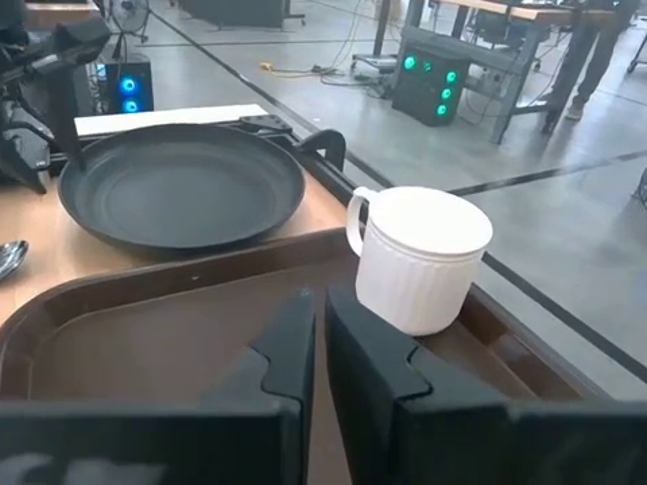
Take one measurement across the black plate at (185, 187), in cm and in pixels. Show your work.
Actual span ≈ 24.5 cm
Edges: (59, 187), (303, 187)
Span in the image = 303 - 59 = 244 px
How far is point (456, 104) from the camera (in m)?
3.503
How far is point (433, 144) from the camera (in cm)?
319.0
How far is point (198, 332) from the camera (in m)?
0.332
